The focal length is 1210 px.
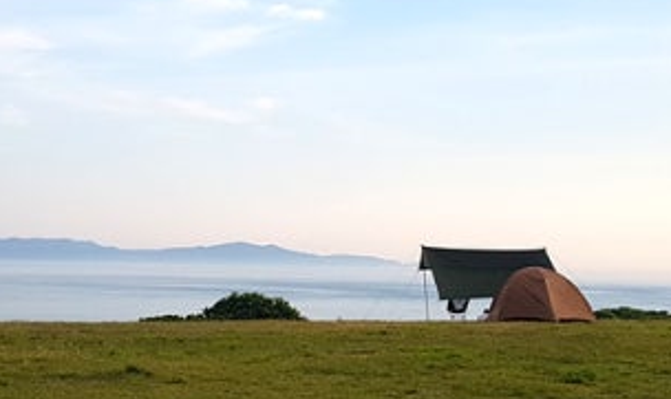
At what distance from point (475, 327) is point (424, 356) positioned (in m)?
7.37

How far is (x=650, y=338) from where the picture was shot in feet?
81.0

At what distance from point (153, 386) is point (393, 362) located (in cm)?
483

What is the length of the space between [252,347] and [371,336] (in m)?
3.50

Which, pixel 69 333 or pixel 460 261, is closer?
pixel 69 333

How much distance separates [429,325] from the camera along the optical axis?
29659 mm

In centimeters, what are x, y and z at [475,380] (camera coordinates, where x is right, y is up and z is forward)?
(208, -270, 1829)

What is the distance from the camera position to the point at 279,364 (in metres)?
20.3

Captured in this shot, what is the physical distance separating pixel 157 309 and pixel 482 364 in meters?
61.3

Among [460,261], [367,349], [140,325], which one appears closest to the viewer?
[367,349]

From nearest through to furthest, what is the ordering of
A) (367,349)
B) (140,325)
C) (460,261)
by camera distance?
(367,349), (140,325), (460,261)

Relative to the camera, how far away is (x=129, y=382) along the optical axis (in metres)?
18.0

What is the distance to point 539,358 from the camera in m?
21.3

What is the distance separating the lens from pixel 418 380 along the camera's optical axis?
18534 millimetres

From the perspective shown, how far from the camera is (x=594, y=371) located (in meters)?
19.2

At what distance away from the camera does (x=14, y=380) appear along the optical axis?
58.9 ft

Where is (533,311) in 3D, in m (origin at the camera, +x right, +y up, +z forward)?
(5.38, -3.07, 33.42)

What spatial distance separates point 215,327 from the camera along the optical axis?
94.3ft

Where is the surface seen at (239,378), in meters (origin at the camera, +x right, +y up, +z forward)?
(-1.46, -2.71, 18.49)

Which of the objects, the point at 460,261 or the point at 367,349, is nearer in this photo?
the point at 367,349

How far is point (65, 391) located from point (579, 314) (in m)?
20.3

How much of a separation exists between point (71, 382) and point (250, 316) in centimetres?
1717

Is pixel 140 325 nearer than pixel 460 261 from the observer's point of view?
Yes
